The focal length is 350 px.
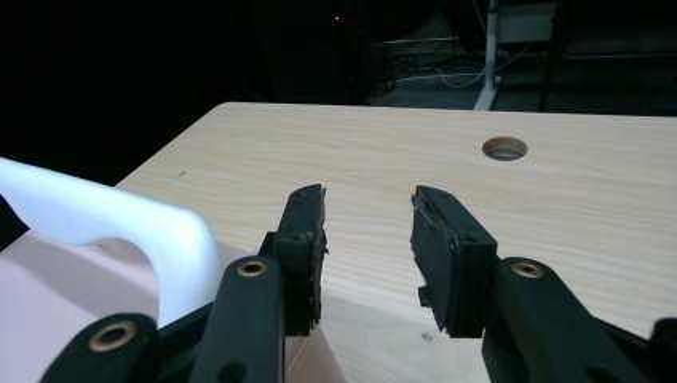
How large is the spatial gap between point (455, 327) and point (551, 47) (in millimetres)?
1229

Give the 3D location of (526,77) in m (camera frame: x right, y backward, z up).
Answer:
(0.918, -1.683, 0.555)

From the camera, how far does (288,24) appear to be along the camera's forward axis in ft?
5.30

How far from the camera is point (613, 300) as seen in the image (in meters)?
0.26

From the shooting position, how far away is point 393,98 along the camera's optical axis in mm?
1824

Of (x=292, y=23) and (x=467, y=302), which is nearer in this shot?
(x=467, y=302)

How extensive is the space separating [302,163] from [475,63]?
175.9cm

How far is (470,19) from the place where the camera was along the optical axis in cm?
175.5

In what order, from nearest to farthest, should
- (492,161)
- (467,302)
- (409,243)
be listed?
(467,302)
(409,243)
(492,161)

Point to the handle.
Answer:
(104, 219)

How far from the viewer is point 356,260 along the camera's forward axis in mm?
338

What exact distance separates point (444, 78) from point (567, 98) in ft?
1.94

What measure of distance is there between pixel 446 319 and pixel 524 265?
0.071ft

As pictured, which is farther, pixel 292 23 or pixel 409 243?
pixel 292 23

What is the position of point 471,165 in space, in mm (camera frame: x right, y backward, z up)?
(156, -404, 30)

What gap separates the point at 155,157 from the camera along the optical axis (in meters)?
0.59

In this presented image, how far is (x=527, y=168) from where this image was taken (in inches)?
14.92

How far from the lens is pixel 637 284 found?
0.26 m
